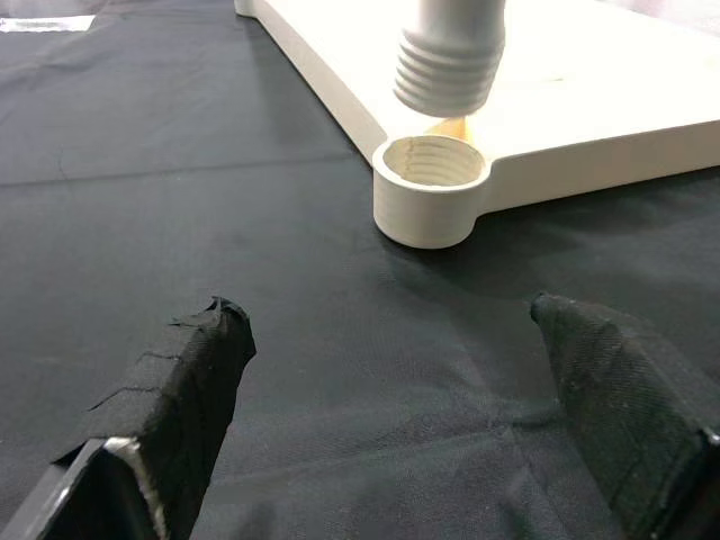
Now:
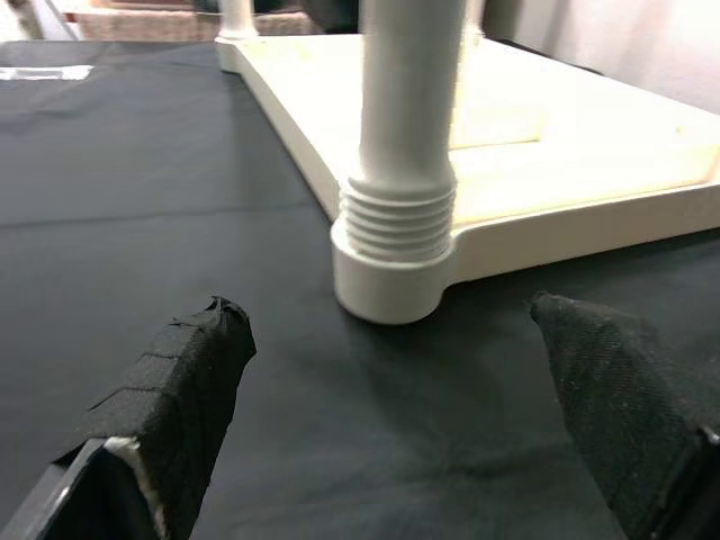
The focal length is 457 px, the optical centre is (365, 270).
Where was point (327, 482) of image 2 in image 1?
[372, 434]
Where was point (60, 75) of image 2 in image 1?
[62, 27]
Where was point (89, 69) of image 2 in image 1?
[92, 19]
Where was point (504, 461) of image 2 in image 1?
[551, 413]
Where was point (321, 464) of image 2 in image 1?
[364, 416]
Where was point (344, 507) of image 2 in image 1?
[391, 459]
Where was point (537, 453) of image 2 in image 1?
hidden
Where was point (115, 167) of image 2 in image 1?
[129, 120]
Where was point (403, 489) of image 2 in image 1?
[449, 441]
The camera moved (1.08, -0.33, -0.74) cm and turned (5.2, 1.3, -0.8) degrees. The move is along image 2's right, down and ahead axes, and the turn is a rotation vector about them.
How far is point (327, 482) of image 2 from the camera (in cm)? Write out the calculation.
Same point in image 1: (372, 434)
Lens distortion: small
With the camera's turn undone = (372, 434) rotated by (-5.2, -1.3, 0.8) degrees = (359, 483)
Shift in x = 359 - 327 = 32 px
Pixels from centre = 359 - 365 = -6 px
Depth = (focal length * move right - pixels from centre * move ahead) / shift = (457 * 1.08 - (-6) * (-0.74)) / 32 = (493.56 - 4.44) / 32 = 489.12 / 32 = 15.3 cm
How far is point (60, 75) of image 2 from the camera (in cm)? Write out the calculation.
Same point in image 1: (62, 27)
Lens distortion: small
With the camera's turn undone = (62, 27) rotated by (-5.2, -1.3, 0.8) degrees = (63, 71)
Shift in y = 71 - 75 = -4 px, too small to triangulate
Estimated depth ≈ 52.9 cm
